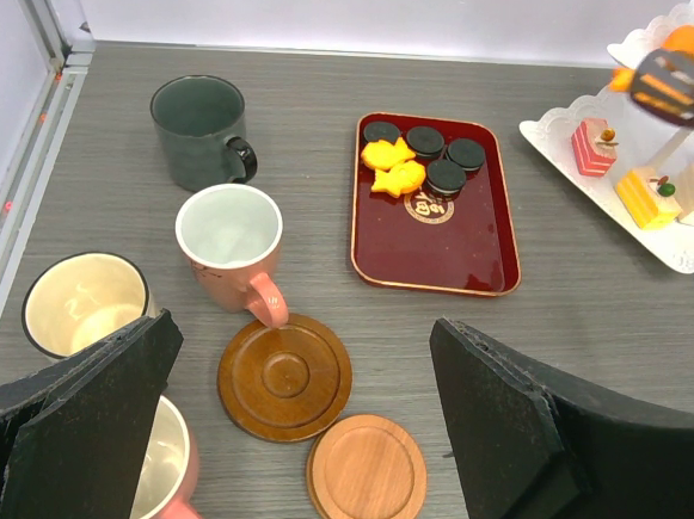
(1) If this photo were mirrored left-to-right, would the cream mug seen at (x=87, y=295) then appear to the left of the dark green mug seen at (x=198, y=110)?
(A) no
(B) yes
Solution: (A)
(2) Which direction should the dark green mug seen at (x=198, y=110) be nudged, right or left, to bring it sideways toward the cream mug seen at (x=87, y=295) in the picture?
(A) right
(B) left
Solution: (B)
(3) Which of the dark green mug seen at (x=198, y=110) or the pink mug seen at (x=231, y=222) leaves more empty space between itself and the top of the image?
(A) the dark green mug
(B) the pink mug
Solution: (B)
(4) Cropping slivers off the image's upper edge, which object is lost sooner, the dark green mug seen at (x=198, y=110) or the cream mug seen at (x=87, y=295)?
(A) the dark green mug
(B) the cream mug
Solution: (A)
